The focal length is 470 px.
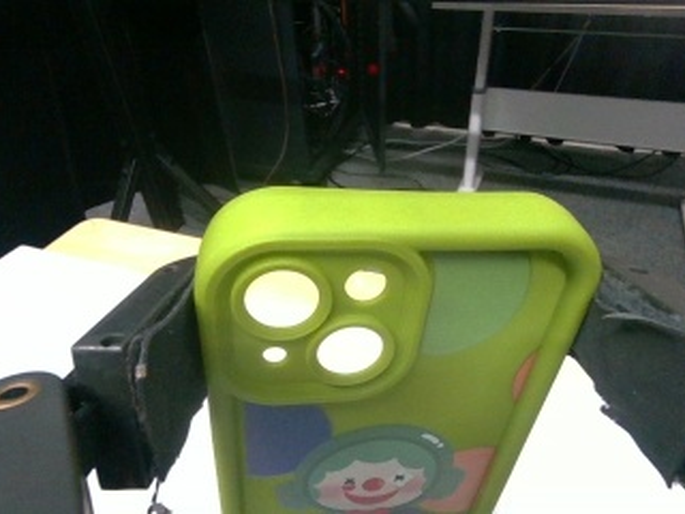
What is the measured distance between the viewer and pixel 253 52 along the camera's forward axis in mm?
1388

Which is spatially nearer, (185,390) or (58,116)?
(185,390)

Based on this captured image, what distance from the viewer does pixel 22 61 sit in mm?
1175

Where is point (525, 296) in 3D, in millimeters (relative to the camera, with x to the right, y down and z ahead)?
(33, 7, 83)

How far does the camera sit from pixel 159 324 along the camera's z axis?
69mm

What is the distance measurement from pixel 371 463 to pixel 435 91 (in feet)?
7.097

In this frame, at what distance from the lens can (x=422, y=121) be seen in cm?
219.0

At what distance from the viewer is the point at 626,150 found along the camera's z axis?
6.188ft

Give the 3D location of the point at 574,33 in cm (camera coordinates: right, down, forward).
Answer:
(79.1, -76.1, 155.8)

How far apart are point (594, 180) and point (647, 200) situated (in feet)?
0.646

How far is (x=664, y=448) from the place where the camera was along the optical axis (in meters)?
0.072

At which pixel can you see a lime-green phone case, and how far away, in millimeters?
[399,354], 84 millimeters

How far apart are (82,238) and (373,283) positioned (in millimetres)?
617

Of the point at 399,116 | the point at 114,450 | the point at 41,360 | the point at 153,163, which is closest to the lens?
the point at 114,450

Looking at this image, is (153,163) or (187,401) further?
(153,163)

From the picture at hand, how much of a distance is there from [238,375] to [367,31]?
198.2 cm

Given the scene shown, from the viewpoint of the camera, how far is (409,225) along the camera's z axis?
0.242 feet

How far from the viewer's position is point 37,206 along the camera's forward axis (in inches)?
50.47
